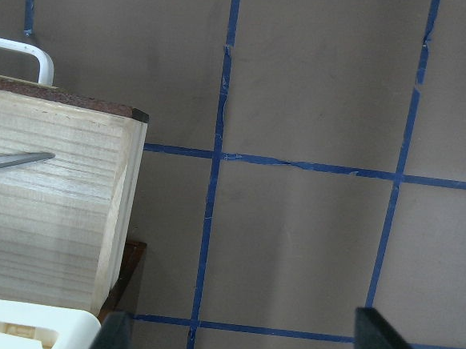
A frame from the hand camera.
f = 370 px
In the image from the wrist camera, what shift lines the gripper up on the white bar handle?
Left 15.5cm, up 13.9cm.

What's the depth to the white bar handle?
About 31.9cm.

